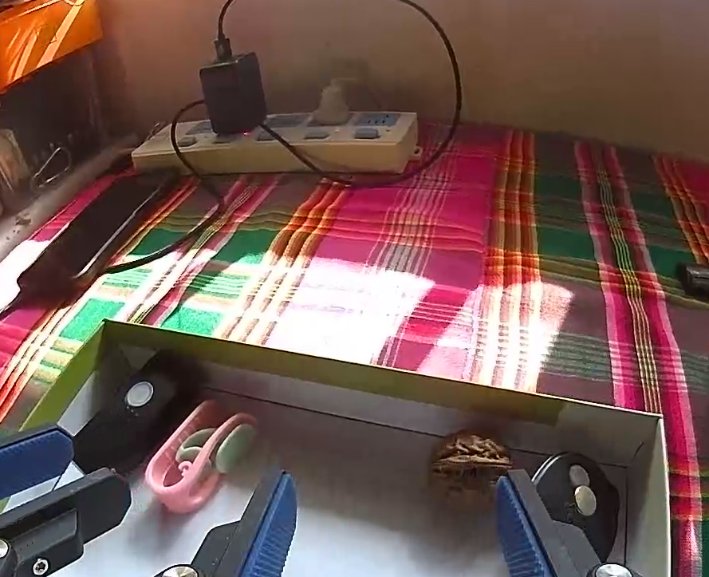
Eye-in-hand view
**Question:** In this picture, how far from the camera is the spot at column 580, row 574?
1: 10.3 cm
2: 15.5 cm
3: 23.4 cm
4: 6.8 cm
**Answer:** 4

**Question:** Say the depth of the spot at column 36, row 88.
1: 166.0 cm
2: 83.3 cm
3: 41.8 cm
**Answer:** 3

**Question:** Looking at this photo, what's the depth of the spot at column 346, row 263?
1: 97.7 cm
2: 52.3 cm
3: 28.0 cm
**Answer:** 3

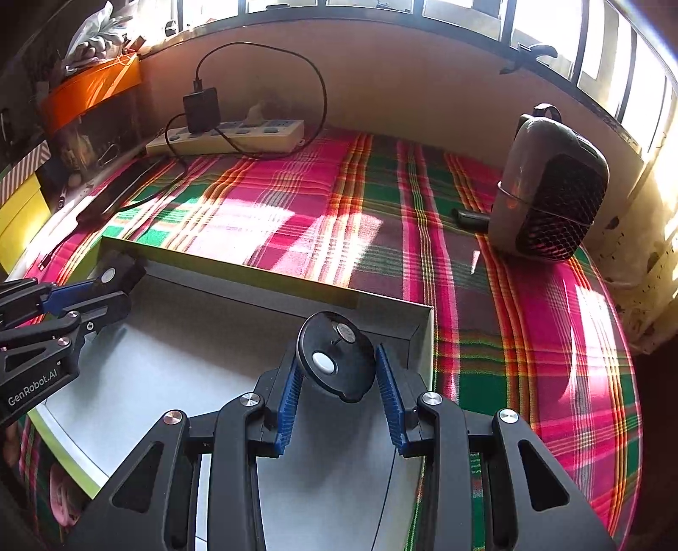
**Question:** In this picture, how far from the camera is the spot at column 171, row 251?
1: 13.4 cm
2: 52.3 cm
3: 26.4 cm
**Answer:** 1

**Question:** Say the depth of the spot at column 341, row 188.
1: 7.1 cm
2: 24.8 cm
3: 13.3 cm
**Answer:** 2

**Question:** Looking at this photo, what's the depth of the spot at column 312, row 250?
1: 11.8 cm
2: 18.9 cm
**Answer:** 2

